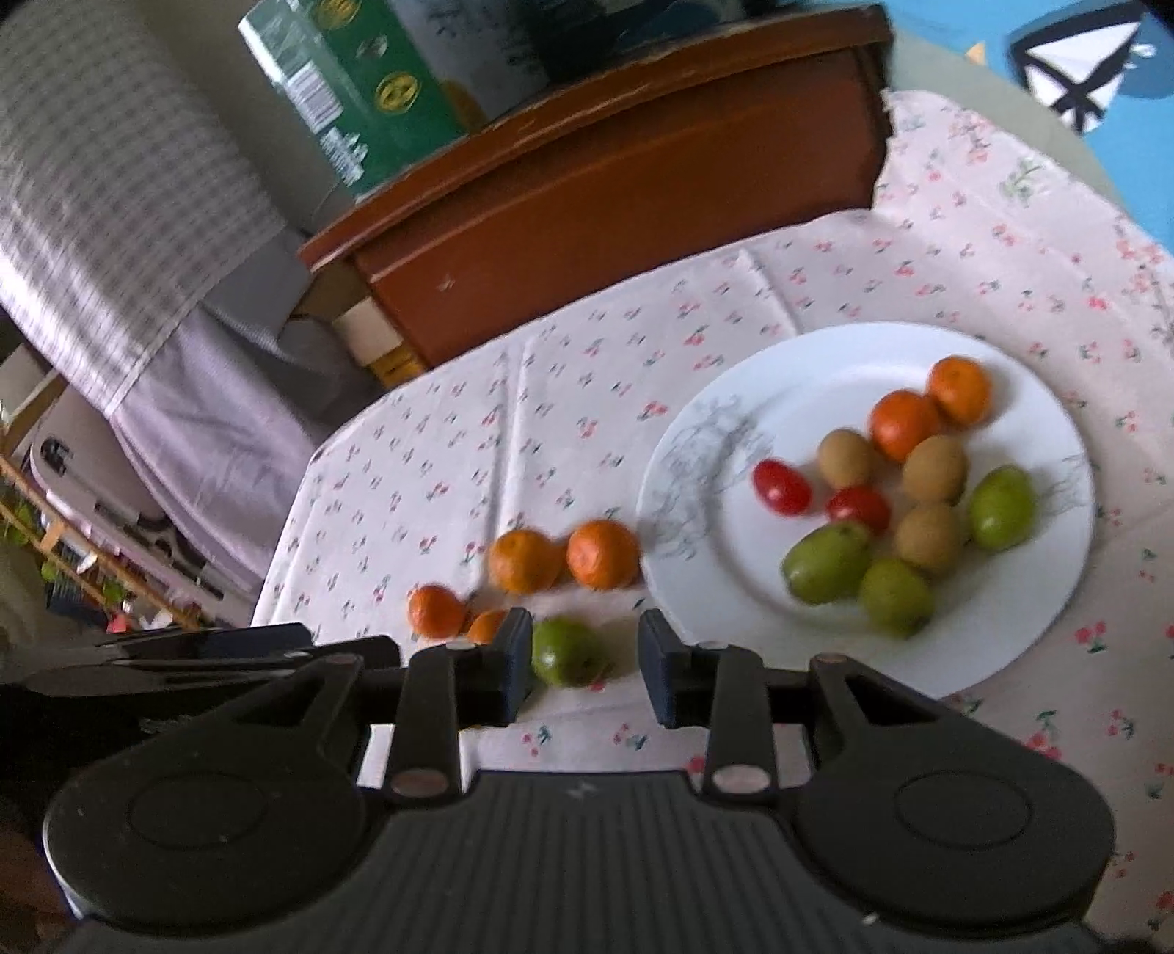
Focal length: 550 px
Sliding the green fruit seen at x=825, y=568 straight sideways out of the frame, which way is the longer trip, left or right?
left

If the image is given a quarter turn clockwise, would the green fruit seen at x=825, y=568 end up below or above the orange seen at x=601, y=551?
below

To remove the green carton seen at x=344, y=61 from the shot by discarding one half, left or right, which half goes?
left

